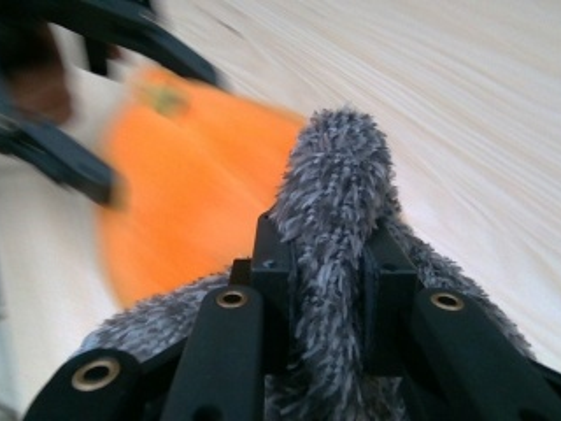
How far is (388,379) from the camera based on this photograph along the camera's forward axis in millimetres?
79

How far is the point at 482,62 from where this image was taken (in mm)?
304

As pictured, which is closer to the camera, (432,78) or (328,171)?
(328,171)

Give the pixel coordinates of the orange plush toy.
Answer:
(177, 192)

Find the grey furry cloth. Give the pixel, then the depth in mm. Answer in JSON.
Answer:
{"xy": [337, 202], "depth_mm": 83}

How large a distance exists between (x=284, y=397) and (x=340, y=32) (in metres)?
0.358

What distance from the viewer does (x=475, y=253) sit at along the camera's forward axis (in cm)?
20.5

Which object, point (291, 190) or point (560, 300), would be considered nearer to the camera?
point (291, 190)

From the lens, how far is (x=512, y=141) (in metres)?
0.250

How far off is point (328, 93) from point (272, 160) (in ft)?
0.701

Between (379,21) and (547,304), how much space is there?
0.290 m

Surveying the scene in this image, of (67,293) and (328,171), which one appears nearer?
(328,171)

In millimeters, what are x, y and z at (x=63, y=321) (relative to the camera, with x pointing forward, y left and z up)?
(211, 121, -62)

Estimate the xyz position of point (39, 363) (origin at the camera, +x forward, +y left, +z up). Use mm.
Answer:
(198, 127, -81)

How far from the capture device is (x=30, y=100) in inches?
7.74

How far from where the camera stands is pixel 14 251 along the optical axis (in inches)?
9.74

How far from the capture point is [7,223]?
26.4 centimetres

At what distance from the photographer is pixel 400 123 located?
274mm

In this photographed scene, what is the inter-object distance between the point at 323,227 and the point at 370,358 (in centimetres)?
2.8
